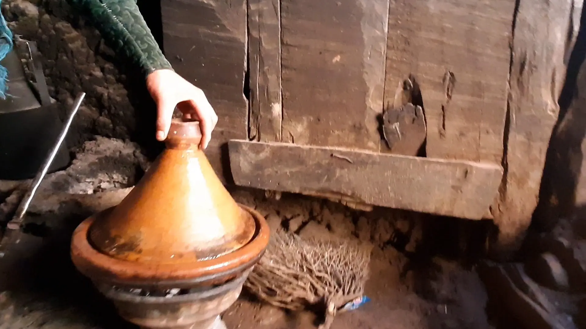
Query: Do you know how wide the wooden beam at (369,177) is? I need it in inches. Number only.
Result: 3.7
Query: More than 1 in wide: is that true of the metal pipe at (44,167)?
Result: No
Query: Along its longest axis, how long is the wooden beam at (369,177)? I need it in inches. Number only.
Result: 19.1
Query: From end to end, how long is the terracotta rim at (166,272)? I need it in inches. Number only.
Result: 9.4
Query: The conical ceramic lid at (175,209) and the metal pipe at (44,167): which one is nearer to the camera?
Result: conical ceramic lid
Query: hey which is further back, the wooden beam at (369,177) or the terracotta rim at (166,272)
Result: wooden beam
